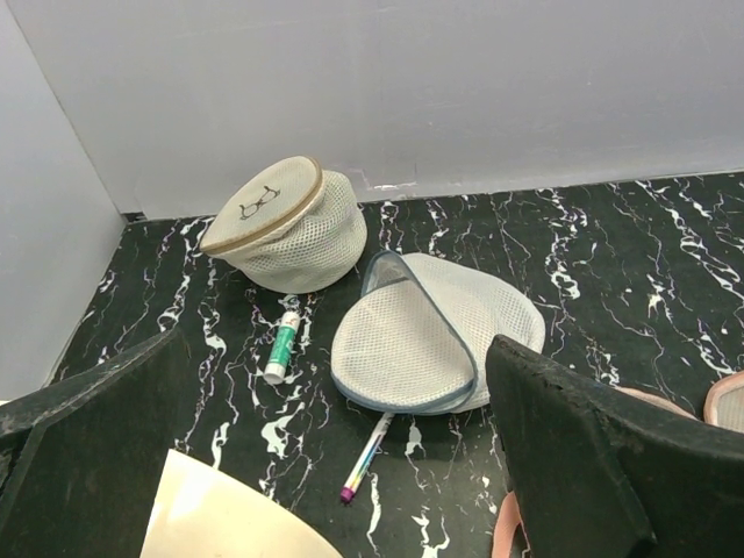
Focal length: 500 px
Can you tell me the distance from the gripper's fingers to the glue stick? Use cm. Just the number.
39.2
